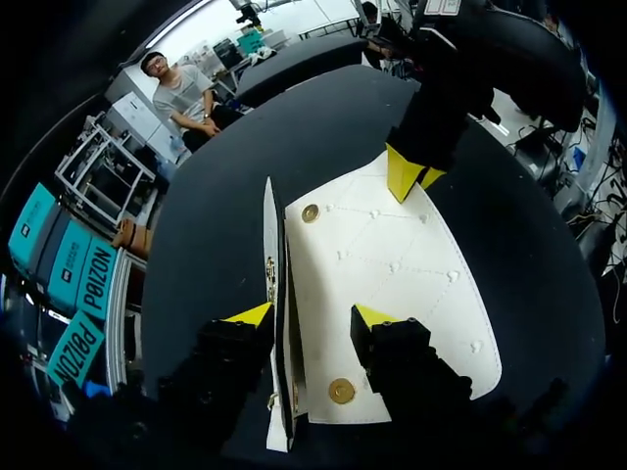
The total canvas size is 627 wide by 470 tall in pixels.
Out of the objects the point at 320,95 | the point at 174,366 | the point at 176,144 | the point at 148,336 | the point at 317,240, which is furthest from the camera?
the point at 176,144

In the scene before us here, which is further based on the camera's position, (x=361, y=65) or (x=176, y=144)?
(x=176, y=144)

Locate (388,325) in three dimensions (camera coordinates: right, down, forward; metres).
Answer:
(0.032, 0.039, 0.077)

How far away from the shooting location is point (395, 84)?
31.8 centimetres

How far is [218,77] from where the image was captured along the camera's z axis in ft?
9.820

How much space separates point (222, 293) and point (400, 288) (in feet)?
0.681

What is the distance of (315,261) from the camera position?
0.169 metres

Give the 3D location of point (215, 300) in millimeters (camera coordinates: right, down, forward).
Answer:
(-127, 87, 238)

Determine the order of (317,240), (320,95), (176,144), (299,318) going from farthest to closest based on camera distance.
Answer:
(176,144) > (320,95) > (317,240) > (299,318)

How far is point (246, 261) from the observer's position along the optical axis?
245 mm

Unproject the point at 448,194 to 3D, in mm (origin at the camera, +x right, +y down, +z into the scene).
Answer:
(140, -40, 180)

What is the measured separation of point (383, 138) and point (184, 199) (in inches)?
17.47

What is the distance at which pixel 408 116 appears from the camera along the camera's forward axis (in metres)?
0.108

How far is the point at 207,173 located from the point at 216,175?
0.054 metres

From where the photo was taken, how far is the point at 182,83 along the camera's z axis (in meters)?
1.038

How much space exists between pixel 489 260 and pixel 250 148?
1.429 ft

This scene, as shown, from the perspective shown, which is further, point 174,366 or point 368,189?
point 174,366

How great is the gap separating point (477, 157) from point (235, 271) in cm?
33.5

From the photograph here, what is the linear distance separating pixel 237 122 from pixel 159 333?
1.902ft

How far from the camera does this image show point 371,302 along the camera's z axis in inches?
5.32

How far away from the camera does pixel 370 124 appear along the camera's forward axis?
27.7 cm

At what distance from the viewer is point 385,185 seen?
0.541 ft
